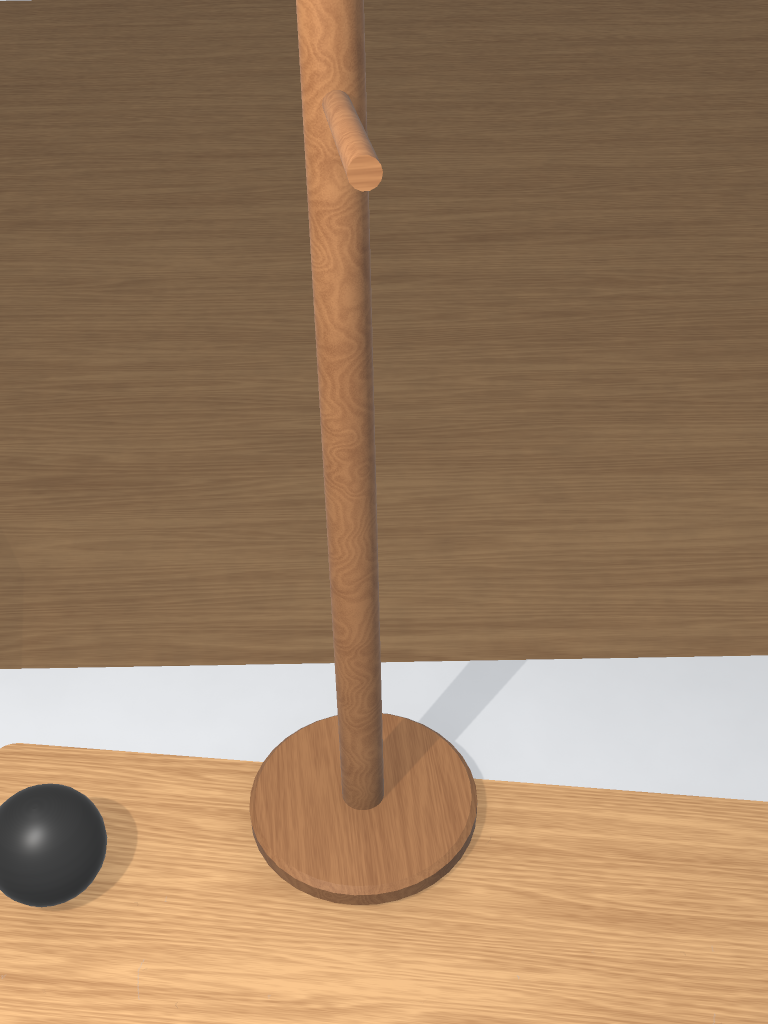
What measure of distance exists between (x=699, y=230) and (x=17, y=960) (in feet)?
8.914

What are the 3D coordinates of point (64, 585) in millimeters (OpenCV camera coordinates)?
(-517, 119, 1992)

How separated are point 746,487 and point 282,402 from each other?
34.86 inches

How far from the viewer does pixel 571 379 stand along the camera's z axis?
2452 millimetres

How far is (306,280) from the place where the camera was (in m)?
2.798

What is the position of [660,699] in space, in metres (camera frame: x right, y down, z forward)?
(0.156, 0.106, 0.695)

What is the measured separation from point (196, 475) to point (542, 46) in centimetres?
249.6

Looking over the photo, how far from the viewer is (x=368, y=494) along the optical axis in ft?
1.633

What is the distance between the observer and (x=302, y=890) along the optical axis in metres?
0.593

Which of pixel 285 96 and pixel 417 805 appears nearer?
pixel 417 805

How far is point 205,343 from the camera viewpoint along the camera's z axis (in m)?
2.586

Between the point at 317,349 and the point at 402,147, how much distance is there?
10.131 feet

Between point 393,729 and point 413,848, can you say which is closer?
point 413,848

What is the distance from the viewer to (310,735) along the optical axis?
657 mm

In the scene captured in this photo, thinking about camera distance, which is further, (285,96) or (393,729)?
(285,96)

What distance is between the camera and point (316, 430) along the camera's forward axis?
2.326 m

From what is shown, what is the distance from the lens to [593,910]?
1.924ft
